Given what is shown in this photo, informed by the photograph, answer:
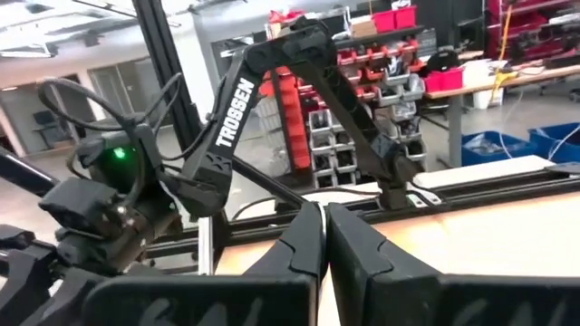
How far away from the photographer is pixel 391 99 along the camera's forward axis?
1961 mm

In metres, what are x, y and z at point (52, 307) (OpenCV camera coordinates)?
(-0.190, 0.113, 0.229)

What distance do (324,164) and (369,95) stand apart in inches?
24.82

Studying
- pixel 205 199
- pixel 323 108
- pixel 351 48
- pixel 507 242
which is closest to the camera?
pixel 205 199

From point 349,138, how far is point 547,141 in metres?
1.594

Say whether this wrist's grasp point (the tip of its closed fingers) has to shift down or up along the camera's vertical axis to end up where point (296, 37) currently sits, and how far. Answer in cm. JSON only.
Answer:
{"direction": "up", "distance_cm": 19.3}

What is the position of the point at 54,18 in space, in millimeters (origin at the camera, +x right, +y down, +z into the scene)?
(-3593, -2222, 4388)

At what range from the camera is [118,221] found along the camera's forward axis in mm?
279

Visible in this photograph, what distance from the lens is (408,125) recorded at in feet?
6.917

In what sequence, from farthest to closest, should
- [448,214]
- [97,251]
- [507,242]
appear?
1. [448,214]
2. [507,242]
3. [97,251]

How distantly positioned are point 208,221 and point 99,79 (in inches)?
212.74

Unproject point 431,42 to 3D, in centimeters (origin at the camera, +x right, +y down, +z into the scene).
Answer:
(197.9, -172.9, 408.2)

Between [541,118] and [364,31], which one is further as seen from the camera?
[541,118]

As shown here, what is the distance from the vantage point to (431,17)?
156.44 inches

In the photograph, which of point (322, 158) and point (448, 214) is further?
point (322, 158)

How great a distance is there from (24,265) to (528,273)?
573 millimetres

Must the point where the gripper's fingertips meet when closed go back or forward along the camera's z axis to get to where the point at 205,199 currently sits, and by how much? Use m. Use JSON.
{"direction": "forward", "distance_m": 0.251}

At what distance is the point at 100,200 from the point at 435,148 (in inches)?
119.84

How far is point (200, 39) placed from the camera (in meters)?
4.767

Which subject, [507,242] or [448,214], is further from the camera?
[448,214]

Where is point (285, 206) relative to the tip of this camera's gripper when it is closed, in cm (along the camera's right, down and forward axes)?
(-2.3, 7.6, 54.8)

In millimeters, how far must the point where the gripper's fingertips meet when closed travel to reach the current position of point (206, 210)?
284

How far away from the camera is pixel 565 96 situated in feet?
11.306

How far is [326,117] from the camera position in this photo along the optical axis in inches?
85.59

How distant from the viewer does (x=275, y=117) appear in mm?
2607

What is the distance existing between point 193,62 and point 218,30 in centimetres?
73.6

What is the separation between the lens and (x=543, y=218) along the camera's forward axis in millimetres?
482
